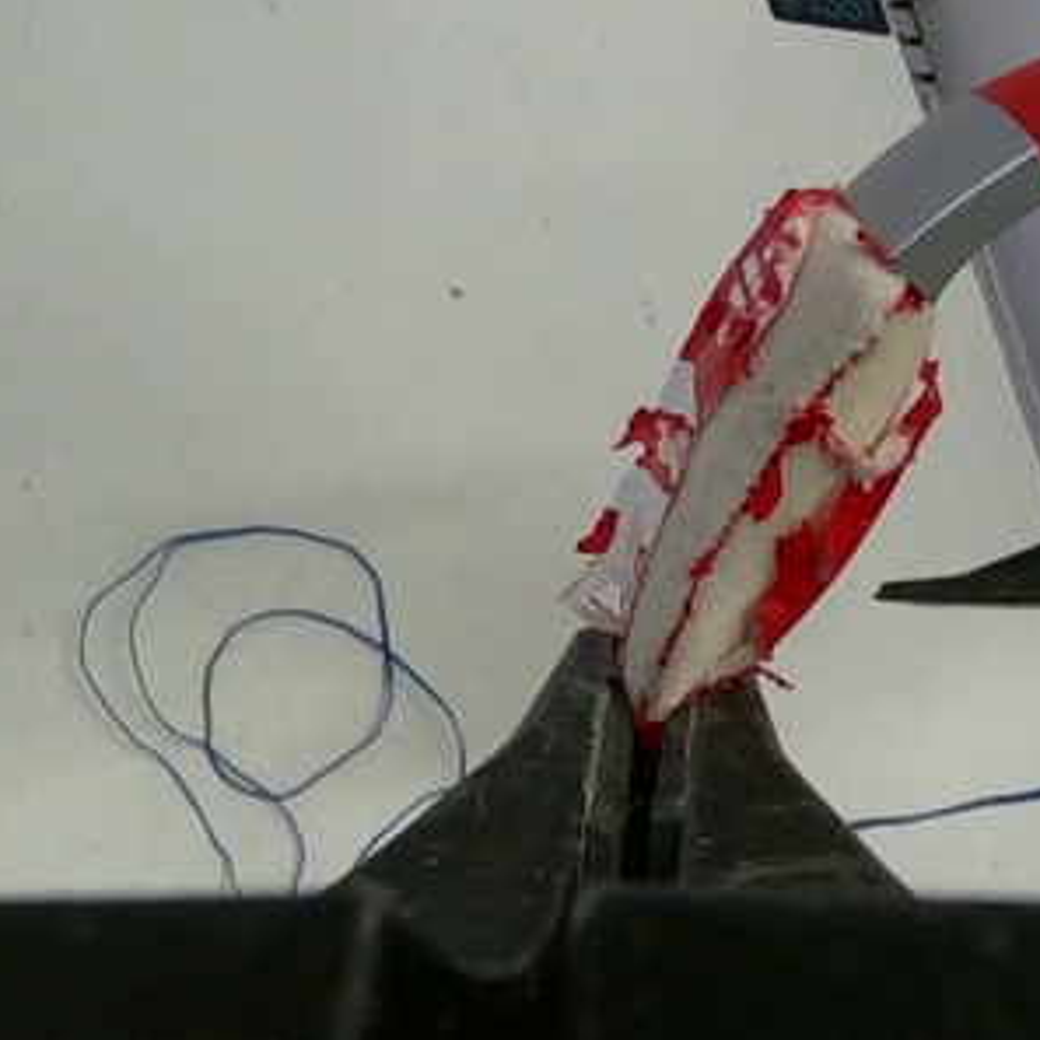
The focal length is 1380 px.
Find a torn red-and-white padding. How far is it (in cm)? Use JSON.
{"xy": [782, 435], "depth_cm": 11.3}
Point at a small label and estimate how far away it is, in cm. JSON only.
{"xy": [803, 5], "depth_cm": 89.0}
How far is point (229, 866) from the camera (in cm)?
53.3
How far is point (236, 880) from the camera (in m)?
0.533
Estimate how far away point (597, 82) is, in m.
0.764
